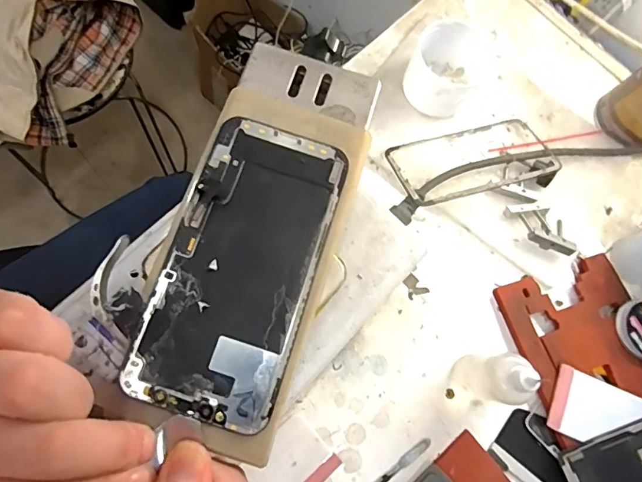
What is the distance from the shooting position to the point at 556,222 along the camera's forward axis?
41.2 centimetres

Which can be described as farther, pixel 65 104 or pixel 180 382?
pixel 65 104

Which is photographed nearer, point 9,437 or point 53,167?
point 9,437

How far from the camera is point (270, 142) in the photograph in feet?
0.772

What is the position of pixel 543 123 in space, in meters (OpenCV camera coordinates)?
(0.207, -0.110, 0.441)

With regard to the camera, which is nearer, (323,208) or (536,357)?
(323,208)

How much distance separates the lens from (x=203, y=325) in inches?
8.09

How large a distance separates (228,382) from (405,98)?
0.319 m

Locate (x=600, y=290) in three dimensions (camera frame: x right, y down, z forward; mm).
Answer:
(238, 42, 405)

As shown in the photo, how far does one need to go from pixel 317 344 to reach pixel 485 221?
0.686 feet

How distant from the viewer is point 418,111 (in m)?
0.424

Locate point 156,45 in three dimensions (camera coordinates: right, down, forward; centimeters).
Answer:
(-48.6, -57.7, 132.2)

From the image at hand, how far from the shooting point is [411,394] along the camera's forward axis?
366 mm

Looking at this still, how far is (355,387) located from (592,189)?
28.5 cm

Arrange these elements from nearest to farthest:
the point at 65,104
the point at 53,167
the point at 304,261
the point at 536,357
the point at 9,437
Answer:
the point at 9,437 → the point at 304,261 → the point at 536,357 → the point at 65,104 → the point at 53,167

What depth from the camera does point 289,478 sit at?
333mm

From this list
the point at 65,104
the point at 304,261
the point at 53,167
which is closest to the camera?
the point at 304,261

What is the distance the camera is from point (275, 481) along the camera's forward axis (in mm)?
331

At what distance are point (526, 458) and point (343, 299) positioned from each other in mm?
208

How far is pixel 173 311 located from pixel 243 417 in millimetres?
57

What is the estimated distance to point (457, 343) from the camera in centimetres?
38.1

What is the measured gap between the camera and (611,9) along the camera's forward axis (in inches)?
17.73

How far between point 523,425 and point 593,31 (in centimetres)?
38.9
